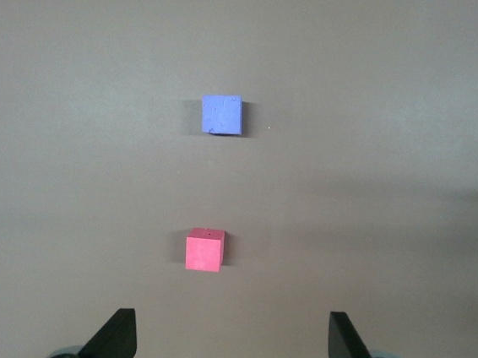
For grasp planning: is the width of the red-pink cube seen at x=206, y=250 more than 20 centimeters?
No
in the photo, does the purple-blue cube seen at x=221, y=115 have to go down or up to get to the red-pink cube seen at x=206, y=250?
down
